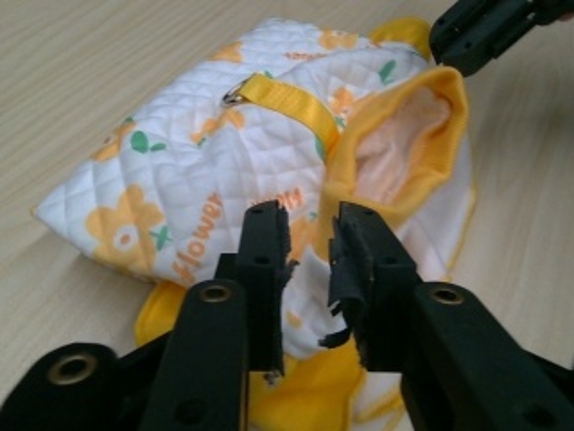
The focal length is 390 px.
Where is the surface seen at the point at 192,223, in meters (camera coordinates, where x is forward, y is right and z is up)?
(0.148, -0.036, -0.003)

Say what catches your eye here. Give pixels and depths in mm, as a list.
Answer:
- yellow strap [291, 99]: 174 mm

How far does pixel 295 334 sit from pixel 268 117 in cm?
9.2

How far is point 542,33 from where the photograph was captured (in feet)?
1.157

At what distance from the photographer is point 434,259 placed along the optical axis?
18.8 centimetres

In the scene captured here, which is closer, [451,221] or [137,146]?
[137,146]

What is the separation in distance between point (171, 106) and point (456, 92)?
12.8cm

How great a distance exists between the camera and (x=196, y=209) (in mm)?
149

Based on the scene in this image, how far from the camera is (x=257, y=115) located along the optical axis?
166 millimetres

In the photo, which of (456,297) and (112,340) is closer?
(456,297)

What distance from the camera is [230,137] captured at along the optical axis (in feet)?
0.528

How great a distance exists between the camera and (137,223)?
151mm

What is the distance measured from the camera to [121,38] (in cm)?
25.9

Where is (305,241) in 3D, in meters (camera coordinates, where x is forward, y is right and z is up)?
(0.143, 0.007, -0.009)

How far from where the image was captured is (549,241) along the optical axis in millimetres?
219

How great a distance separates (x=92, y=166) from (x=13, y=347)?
7.7 cm

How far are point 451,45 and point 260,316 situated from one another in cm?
17.8

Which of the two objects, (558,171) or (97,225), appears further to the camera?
(558,171)
